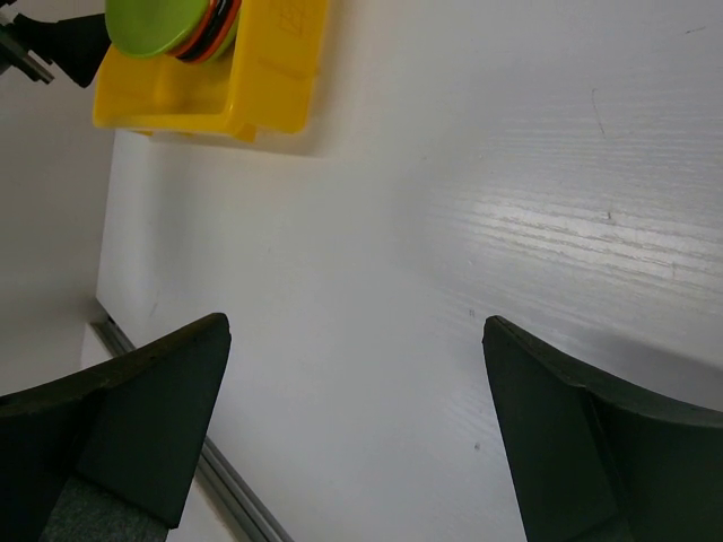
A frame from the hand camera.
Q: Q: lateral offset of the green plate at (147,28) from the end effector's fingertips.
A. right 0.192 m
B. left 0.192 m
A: B
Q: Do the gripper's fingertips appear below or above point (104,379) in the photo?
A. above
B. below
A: A
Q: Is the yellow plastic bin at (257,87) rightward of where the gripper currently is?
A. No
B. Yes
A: A
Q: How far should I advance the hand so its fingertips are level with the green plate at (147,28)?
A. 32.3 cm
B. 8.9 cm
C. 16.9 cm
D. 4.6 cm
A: A
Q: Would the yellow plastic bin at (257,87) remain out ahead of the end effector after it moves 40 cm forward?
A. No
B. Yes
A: A
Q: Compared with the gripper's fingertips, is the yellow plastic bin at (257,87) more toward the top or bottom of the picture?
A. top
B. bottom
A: A
